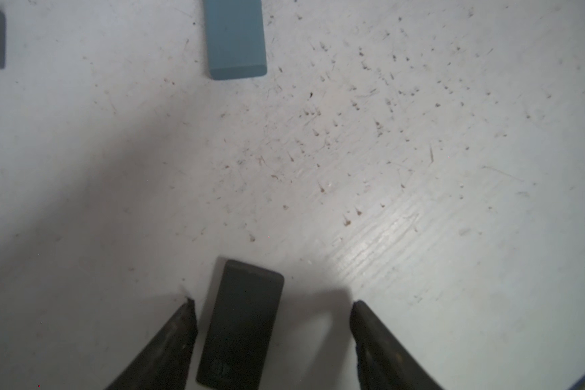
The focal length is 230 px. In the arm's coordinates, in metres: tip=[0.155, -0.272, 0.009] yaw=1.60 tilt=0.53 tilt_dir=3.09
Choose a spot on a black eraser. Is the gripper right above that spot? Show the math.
Black eraser: at (240, 326)
Spot straight below the gripper: (271, 311)
Error right in the image ≈ -0.012 m
Error up in the image ≈ -0.002 m
Image right, in the arm's axes = (cos(yaw), sin(yaw)) = (cos(1.60), sin(1.60)) = (-0.029, 1.000)
Image up, in the arm's axes = (-sin(yaw), cos(yaw)) = (-1.000, -0.029)
Move = error right * image right + error up * image up = -0.012 * (-0.029, 1.000) + (-0.002) * (-1.000, -0.029) = (0.002, -0.012) m
New position = tip + move = (0.155, -0.272) + (0.002, -0.012) = (0.157, -0.284) m
Distance to move = sqrt(0.002^2 + (-0.012)^2) = 0.012 m
Lined up (within 0.02 m)? 0.012 < 0.02, so yes
